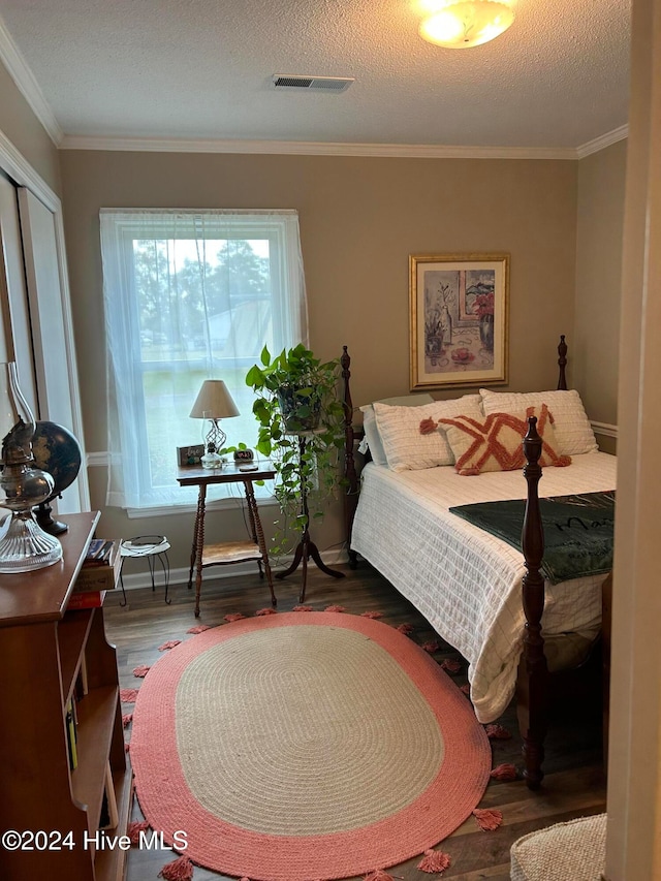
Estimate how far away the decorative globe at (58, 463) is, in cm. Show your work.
Endpoints: (39, 420), (66, 491)
True size ≈ 20.7 cm
Size in the image = √((66 − 39)² + (491 − 420)²) = 76 px
Focal length ≈ 660 px
Depth = focal length × true size ÷ size in the image = 660 × 20.7 ÷ 76 = 179.8 cm
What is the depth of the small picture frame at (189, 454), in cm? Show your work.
Endpoints: (176, 453), (204, 453)
True size ≈ 15.5 cm
Size in the image = 204 − 176 = 28 px
Depth = focal length × true size ÷ size in the image = 660 × 15.5 ÷ 28 = 365.4 cm
